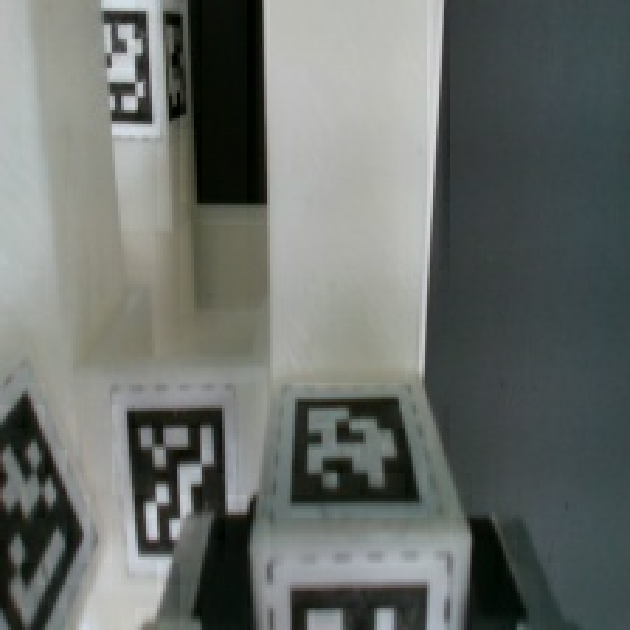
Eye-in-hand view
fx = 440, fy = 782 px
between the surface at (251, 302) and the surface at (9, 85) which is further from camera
surface at (251, 302)
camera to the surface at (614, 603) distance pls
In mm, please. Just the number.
224
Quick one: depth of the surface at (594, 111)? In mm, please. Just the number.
183
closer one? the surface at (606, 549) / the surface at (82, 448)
surface at (82, 448)
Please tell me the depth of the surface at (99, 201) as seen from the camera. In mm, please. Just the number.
102
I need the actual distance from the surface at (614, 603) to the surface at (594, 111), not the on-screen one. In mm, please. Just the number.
140
